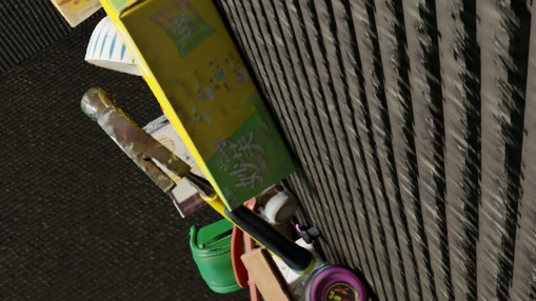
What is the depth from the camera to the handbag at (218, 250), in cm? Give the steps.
Edge pixels: (208, 223), (223, 294)
Actual size parallel to the image plane ≈ 9.3 cm
Apparent size = √((223 − 208)² + (294 − 223)²) = 73 px
Focal length ≈ 970 px
Depth = focal length × actual size ÷ apparent size = 970 × 9.3 ÷ 73 = 123.6 cm
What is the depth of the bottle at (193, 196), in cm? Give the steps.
Edge pixels: (146, 125), (259, 196)
Actual size parallel to the image plane ≈ 14.1 cm
Apparent size = √((259 − 146)² + (196 − 125)²) = 133 px
Depth = focal length × actual size ÷ apparent size = 970 × 14.1 ÷ 133 = 102.8 cm
